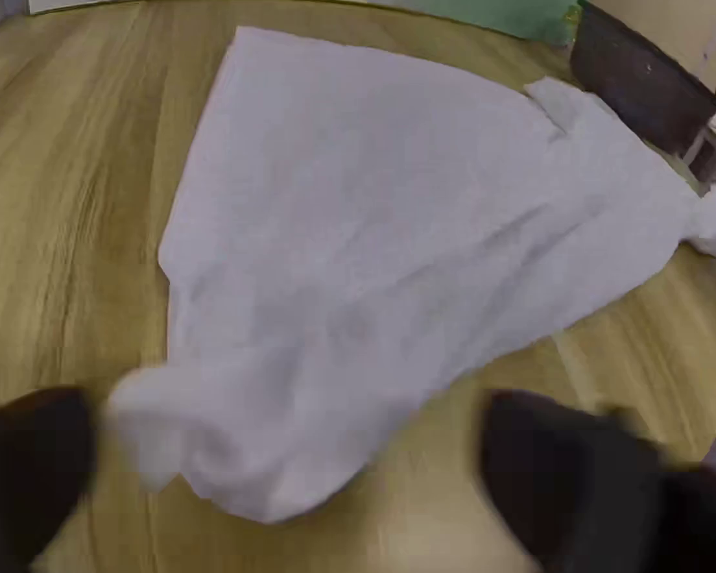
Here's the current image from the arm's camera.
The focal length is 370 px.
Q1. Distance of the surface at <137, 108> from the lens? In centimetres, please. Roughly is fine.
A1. roughly 22 centimetres

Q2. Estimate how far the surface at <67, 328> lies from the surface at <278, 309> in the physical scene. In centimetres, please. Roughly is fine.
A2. roughly 10 centimetres

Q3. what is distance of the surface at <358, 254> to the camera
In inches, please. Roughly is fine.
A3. roughly 8 inches

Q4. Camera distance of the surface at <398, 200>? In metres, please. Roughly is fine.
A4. roughly 0.23 metres

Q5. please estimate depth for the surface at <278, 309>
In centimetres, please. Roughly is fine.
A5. roughly 17 centimetres

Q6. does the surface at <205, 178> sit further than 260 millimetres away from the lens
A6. no

